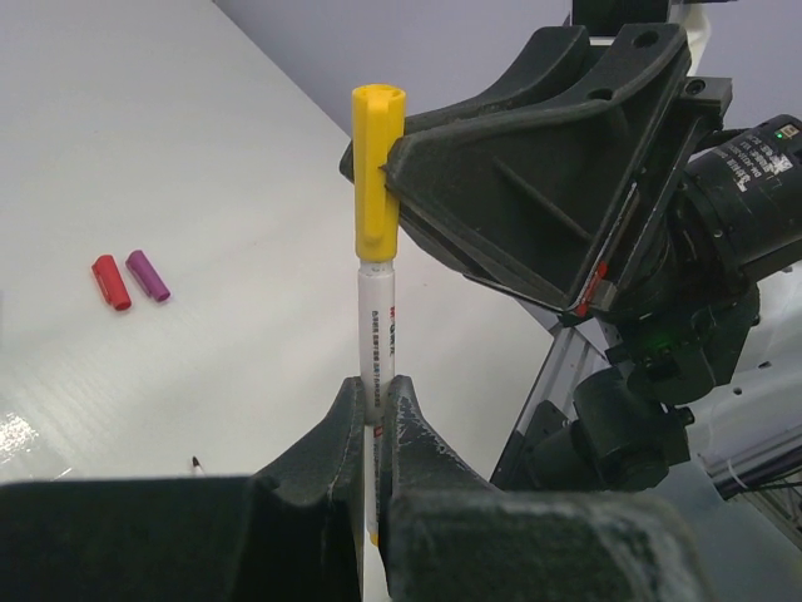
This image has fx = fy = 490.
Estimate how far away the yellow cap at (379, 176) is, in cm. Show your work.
True span ≈ 4.2 cm
Edge pixels: (379, 84), (379, 261)
Span in pixels = 261 - 84 = 177 px
Distance = focal length · true span / span in pixels = 490 · 4.2 / 177 = 11.6 cm
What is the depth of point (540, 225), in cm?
15.0
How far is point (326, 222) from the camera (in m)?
0.528
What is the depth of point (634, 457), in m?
0.369
